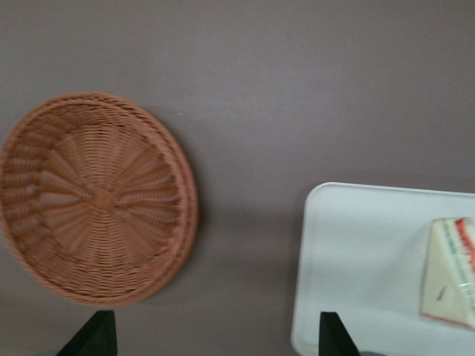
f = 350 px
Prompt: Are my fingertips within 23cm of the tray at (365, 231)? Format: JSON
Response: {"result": false}

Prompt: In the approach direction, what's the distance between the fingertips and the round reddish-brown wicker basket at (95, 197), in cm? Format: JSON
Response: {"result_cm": 35.1}

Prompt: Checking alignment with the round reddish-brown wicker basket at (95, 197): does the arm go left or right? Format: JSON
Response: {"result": "left"}

